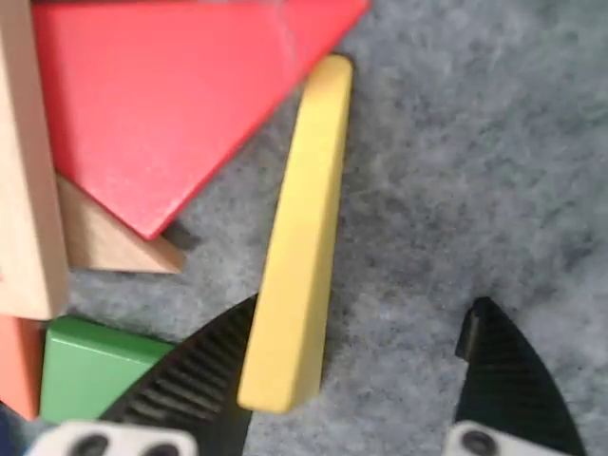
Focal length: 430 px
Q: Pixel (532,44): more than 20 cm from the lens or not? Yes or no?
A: no
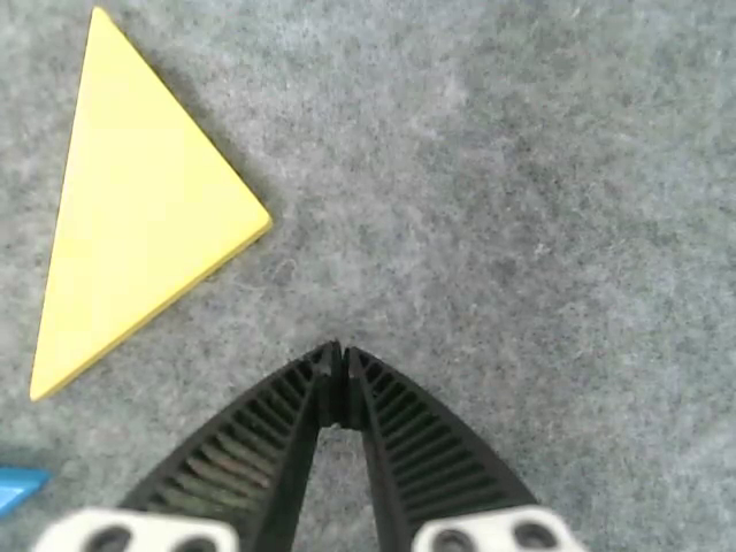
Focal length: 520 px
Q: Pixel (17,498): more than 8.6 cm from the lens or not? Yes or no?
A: yes
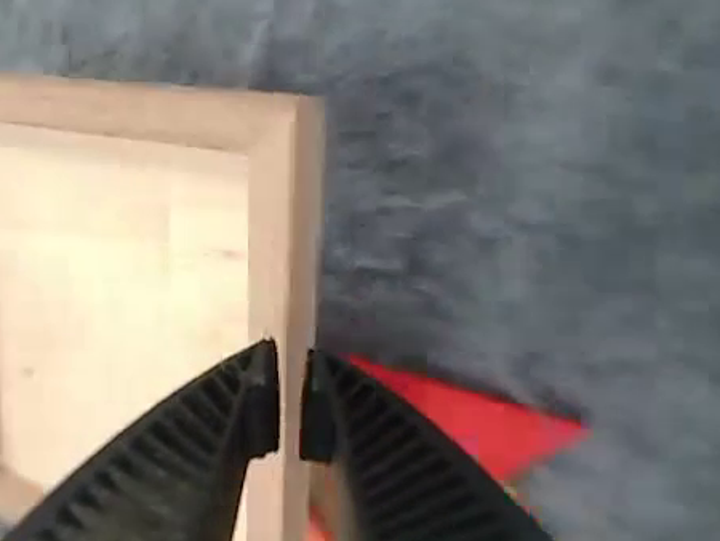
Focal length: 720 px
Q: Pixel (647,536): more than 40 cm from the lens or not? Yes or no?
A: no
